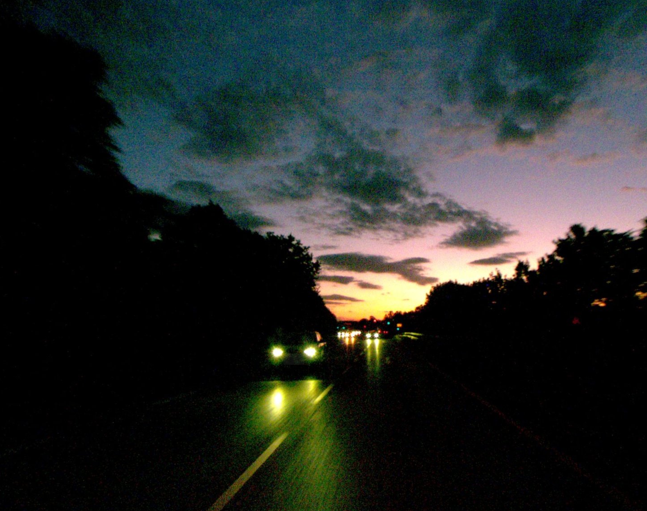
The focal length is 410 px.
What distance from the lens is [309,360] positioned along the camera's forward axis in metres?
15.8

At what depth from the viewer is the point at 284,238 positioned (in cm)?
6571

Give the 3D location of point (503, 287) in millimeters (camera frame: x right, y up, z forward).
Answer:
(27558, -4626, 59977)

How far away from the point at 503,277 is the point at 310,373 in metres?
53.7

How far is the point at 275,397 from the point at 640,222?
25.1 metres

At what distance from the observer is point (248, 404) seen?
952 cm

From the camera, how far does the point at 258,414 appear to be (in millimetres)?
8228

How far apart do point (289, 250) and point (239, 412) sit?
56.8m

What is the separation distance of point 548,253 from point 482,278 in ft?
89.2

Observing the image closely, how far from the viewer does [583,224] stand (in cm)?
3359

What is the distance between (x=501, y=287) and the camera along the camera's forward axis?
6002cm

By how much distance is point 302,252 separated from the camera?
64.7 metres

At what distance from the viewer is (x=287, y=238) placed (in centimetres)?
6845

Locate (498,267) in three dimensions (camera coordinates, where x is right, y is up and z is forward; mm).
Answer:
(27221, -1559, 61848)

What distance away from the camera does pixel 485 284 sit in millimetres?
65140

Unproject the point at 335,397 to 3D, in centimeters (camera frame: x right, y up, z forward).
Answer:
(26, -358, 1005)

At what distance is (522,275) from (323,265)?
30.4 meters
